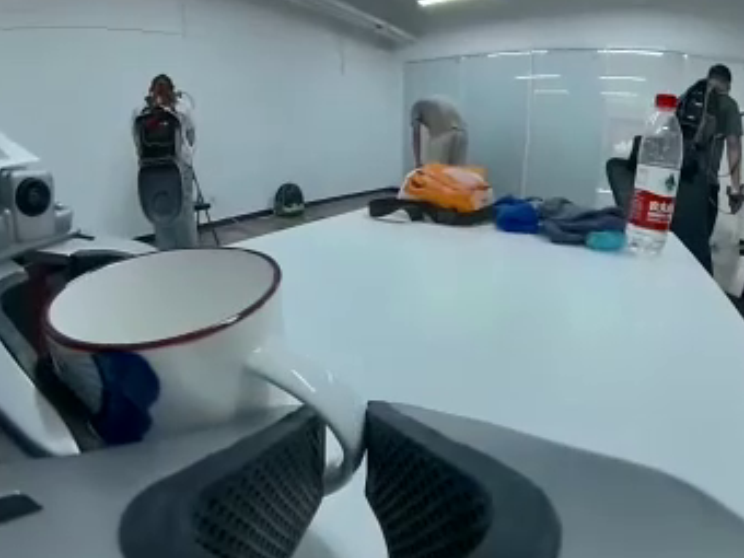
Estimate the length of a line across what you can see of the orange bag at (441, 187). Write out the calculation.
True span ≈ 16.1 cm
Edges: (404, 184), (491, 191)
Span in pixels = √((491 − 404)² + (191 − 184)²) = 87 px
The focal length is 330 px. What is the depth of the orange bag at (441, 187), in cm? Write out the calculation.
Distance from the camera = focal length × true span ÷ span in pixels = 330 × 16.1 ÷ 87 = 61.1 cm
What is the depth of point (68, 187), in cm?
271.3
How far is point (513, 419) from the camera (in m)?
0.173
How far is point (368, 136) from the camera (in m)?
5.649
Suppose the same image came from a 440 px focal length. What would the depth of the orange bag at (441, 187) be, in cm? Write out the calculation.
Distance from the camera = focal length × true span ÷ span in pixels = 440 × 16.1 ÷ 87 = 81.4 cm
